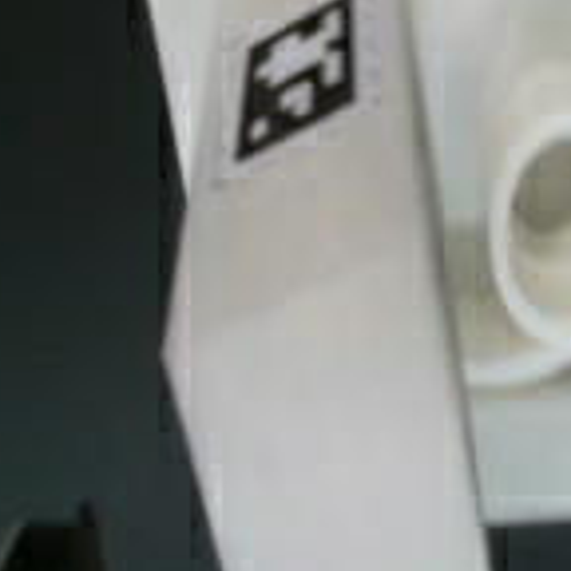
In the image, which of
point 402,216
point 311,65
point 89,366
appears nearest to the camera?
point 402,216

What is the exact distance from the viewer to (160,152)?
188 mm

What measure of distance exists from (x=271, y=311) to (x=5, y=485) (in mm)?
195

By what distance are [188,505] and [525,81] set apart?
138 mm

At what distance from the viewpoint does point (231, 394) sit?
0.079m

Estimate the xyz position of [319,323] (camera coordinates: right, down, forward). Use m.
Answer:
(0.004, 0.003, 0.074)

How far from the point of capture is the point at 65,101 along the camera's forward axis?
19.0 cm

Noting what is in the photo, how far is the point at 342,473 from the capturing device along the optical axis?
0.259ft

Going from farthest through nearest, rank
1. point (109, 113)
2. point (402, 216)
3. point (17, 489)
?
1. point (17, 489)
2. point (109, 113)
3. point (402, 216)

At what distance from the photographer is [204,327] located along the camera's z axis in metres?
0.078

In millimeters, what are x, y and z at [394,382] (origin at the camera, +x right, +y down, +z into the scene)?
(13, 7, 75)

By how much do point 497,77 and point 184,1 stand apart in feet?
0.251

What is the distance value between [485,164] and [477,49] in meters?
0.017

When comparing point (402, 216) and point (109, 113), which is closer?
point (402, 216)

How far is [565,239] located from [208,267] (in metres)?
0.112

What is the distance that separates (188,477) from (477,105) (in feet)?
0.401

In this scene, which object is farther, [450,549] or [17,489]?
[17,489]

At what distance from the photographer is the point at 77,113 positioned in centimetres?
19.0

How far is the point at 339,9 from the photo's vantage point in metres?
0.100

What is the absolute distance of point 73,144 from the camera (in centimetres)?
19.4

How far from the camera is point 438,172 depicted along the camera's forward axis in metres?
0.161

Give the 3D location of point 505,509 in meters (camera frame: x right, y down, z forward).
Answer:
(0.057, 0.032, 0.160)

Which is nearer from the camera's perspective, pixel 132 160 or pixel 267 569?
pixel 267 569
